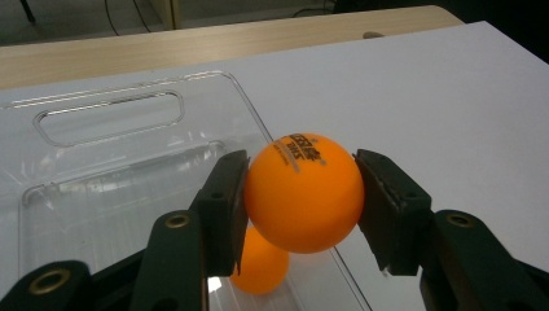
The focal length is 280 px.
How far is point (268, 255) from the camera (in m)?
0.167
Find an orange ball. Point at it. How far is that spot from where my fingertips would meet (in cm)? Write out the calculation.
Where the fingertips would meet: at (298, 174), depth ≈ 11.4 cm
Orange ball: at (303, 187), depth ≈ 6.8 cm
Forward = object depth - fingertip depth = 6.8 - 11.4 = -4.6 cm
Right of the fingertips ≈ -0.3 cm
Down from the fingertips ≈ 0.0 cm
Total distance = sqrt(forward^2 + right^2 + down^2) = sqrt((-4.6)^2 + (-0.3)^2 + 0.0^2) = 4.6 cm
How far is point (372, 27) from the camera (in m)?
0.481
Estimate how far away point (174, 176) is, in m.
0.230
